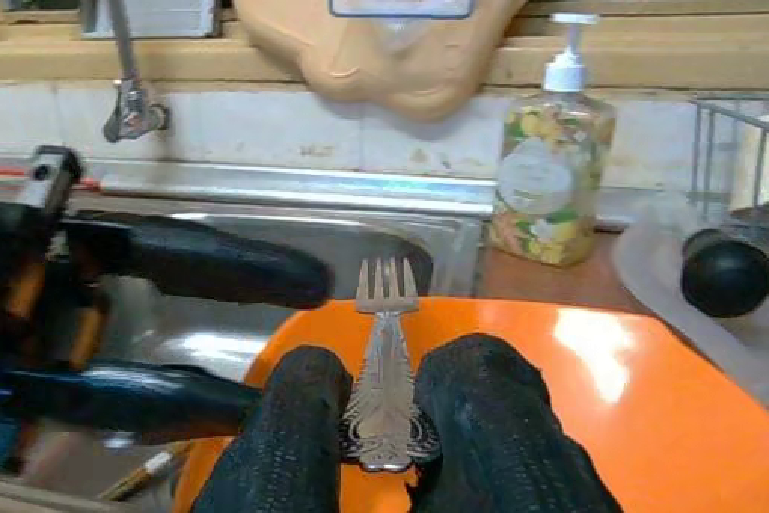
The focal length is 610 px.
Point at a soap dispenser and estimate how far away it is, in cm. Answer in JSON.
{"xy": [557, 138], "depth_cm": 44.5}
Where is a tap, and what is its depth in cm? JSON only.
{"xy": [134, 115], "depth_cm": 63.0}
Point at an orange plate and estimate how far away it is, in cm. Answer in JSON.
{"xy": [729, 488], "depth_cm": 19.7}
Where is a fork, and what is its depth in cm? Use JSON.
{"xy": [386, 438], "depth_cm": 9.1}
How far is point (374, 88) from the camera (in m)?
0.583
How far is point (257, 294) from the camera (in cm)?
18.4
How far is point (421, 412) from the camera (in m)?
0.092
